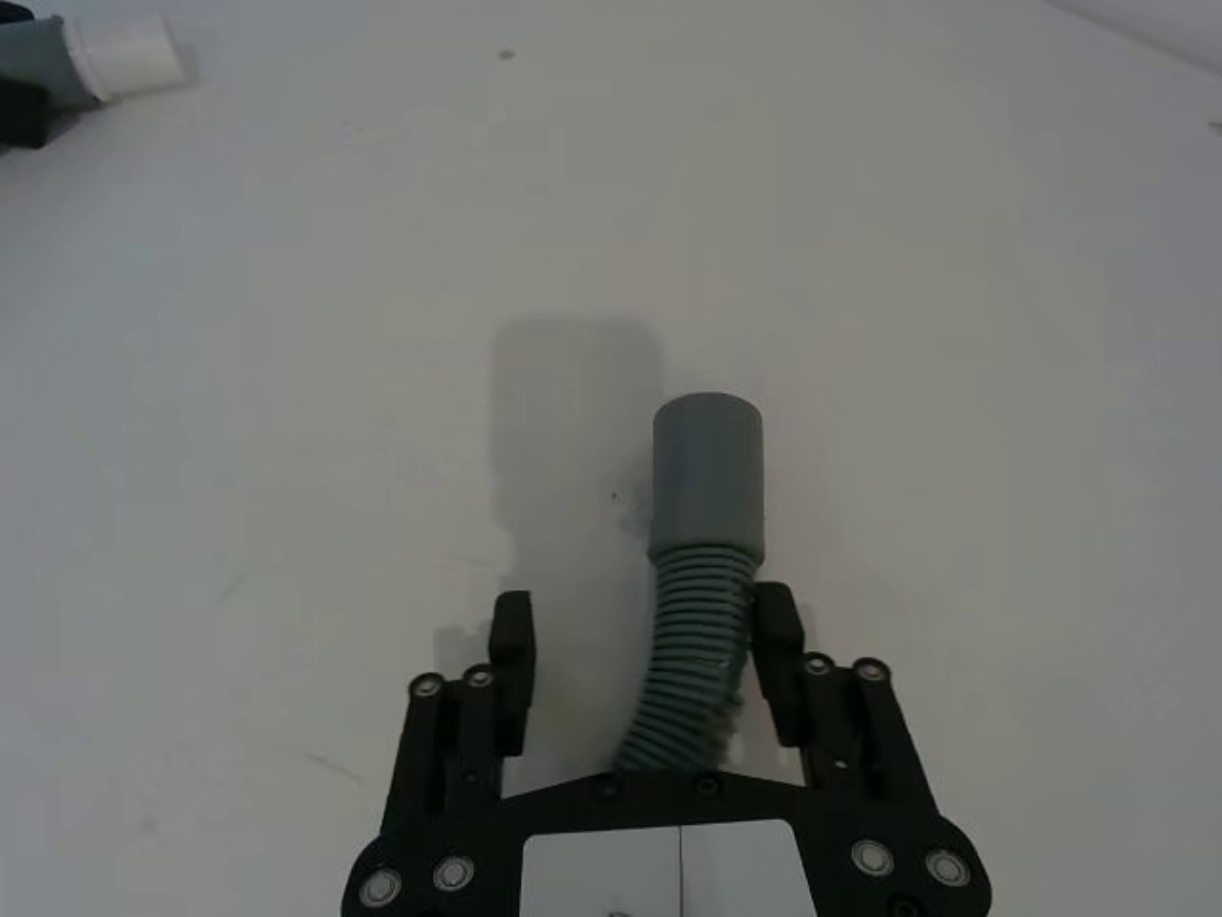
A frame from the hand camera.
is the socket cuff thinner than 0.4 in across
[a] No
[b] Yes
[a]
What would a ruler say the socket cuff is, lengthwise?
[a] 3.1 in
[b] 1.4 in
[b]
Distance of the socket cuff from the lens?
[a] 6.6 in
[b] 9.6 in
[a]
